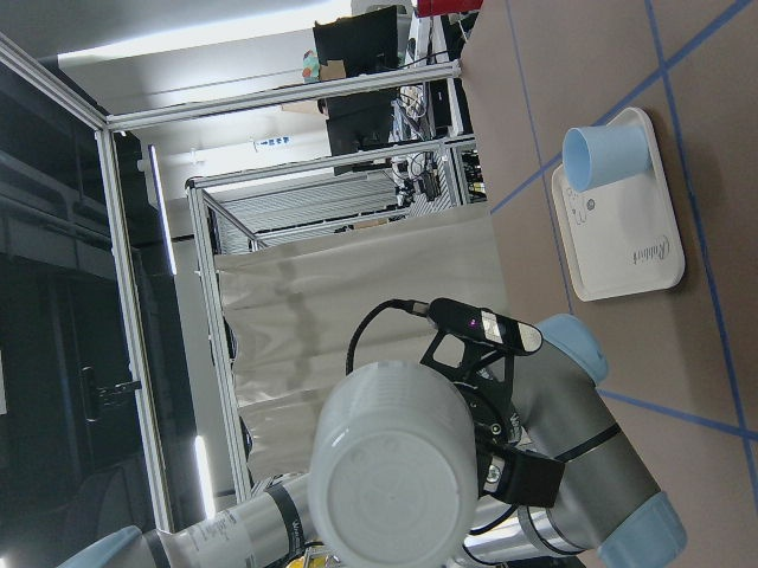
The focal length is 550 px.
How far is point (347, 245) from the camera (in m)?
1.971
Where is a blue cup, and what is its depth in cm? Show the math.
Pixel: (601, 154)
Edge pixels: (600, 126), (610, 182)
Apparent size = sqrt((610 - 600)^2 + (182 - 126)^2) = 57 px
True size ≈ 6.5 cm
Distance from the camera = focal length * true size / apparent size = 550 * 6.5 / 57 = 62.7 cm
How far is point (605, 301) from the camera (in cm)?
83.5
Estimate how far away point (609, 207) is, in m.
0.767
